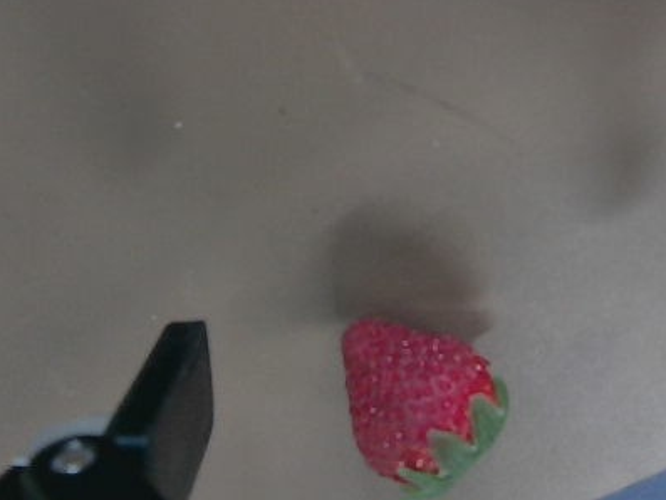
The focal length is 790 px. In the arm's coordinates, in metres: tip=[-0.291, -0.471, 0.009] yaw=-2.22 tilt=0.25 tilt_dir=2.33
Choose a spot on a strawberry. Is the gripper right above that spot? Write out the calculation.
Strawberry: at (426, 400)
Going straight down, the gripper lands at: (442, 341)
Error right in the picture ≈ -0.003 m
Error up in the picture ≈ -0.004 m
Picture right, in the arm's axes = (cos(yaw), sin(yaw)) = (cos(-2.22), sin(-2.22)) = (-0.605, -0.797)
Picture up, in the arm's axes = (-sin(yaw), cos(yaw)) = (0.797, -0.605)
Move = error right × picture right + error up × picture up = -0.003 × (-0.605, -0.797) + (-0.004) × (0.797, -0.605) = (-0.001, 0.005) m
Target = tip + move = (-0.291, -0.471) + (-0.001, 0.005) = (-0.292, -0.466) m
Distance to move = √((-0.001)² + 0.005²) = 0.005 m
Lined up (within 0.02 m)? 0.005 < 0.02, so yes
